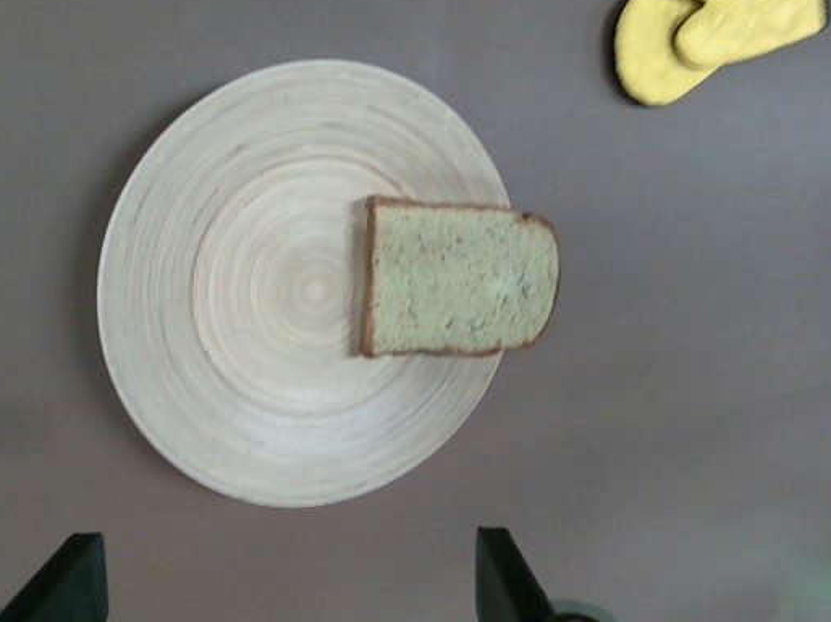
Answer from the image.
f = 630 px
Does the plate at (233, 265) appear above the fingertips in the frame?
Yes.
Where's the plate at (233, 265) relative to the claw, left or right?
For the plate at (233, 265), it's left.
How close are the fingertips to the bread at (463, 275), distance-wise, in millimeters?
317 millimeters, roughly.
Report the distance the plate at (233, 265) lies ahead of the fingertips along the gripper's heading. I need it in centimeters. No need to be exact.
It's 27 centimeters.
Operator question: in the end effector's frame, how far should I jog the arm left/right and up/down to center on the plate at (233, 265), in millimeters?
It's 58 millimeters to the left and 66 millimeters up in the gripper's frame.
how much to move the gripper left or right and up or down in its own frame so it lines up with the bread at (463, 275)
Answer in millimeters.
Aligning the claw with the bread at (463, 275) in the gripper's own frame takes 103 millimeters to the right and 59 millimeters up.
